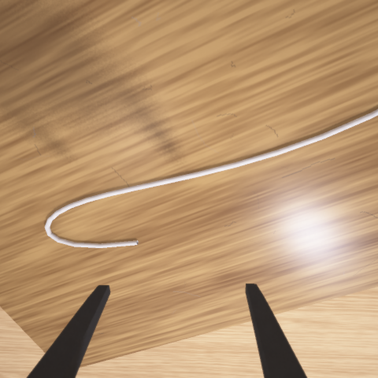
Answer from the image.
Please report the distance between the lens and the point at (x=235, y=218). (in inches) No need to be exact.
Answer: roughly 6 in
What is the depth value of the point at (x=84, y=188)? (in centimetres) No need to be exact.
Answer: roughly 16 cm
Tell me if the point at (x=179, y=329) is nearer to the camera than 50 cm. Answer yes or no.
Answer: yes
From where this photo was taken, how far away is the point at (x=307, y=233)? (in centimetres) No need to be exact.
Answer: roughly 16 cm
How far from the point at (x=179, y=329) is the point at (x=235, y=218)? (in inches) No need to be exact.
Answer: roughly 5 in
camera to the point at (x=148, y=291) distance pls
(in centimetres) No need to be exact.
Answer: roughly 20 cm
